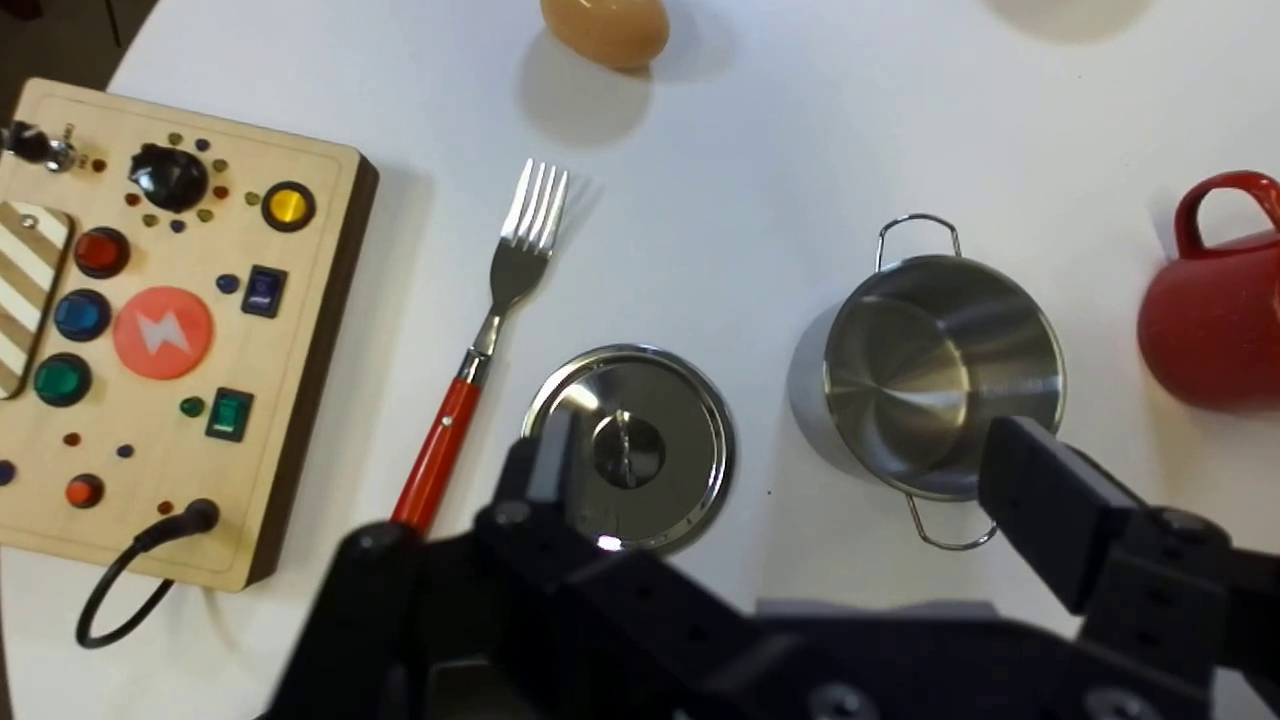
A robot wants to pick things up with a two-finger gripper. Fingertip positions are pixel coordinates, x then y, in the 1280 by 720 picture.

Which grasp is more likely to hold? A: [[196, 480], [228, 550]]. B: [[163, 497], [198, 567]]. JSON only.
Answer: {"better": "B", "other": "slips"}

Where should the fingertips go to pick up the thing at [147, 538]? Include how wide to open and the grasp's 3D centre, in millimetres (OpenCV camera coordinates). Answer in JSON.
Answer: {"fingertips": [[121, 511], [200, 591]], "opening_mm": 46, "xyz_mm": [-192, 77, 296]}

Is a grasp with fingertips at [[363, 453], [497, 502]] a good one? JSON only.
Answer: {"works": true}

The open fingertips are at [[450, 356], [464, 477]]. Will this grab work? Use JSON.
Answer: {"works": false, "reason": "slips"}

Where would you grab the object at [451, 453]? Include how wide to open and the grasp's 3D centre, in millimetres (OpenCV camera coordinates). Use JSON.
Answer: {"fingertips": [[420, 398], [496, 425]], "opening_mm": 37, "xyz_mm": [-84, 24, 341]}

